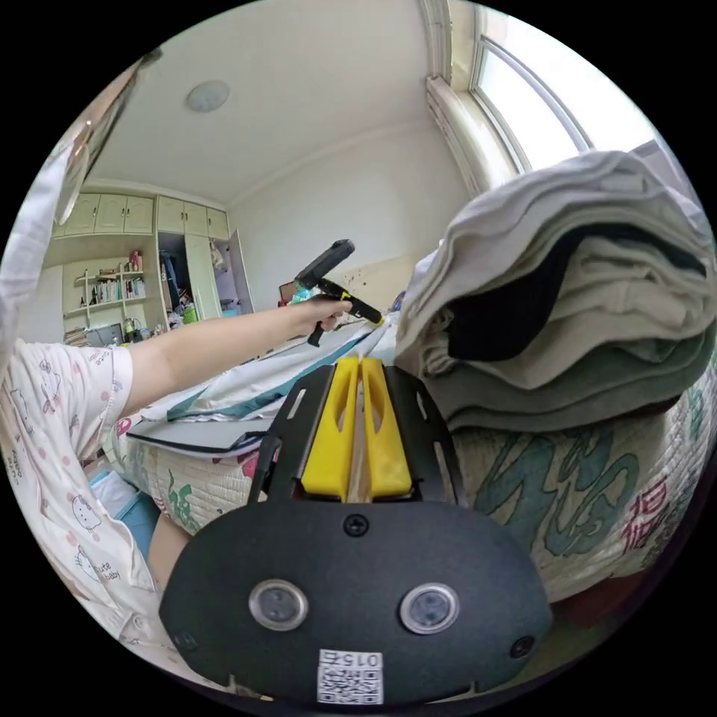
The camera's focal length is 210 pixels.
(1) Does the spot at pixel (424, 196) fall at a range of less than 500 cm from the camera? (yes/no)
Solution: yes
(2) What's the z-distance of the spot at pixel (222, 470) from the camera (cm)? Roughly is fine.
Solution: 22 cm
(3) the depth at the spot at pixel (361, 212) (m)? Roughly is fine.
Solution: 2.31 m
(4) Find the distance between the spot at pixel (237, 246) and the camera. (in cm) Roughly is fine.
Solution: 281 cm
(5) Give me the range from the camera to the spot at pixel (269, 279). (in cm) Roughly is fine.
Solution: 288 cm
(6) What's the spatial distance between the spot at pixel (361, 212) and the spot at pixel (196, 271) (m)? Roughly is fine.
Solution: 2.41 m
